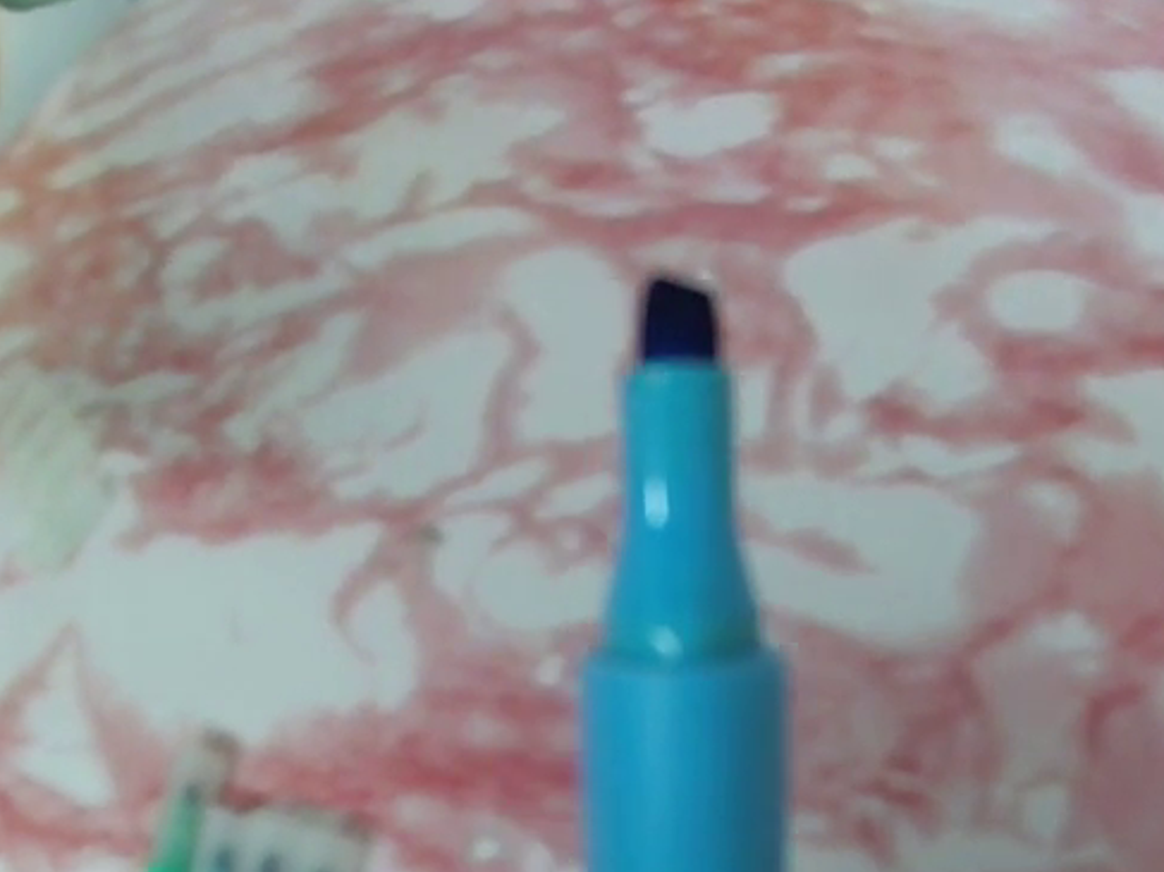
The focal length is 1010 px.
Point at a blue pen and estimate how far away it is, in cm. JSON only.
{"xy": [684, 686], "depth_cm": 6.3}
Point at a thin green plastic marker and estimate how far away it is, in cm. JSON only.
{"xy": [199, 777], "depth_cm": 23.4}
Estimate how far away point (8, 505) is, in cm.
30.4
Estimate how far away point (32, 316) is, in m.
0.358
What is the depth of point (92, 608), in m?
0.273
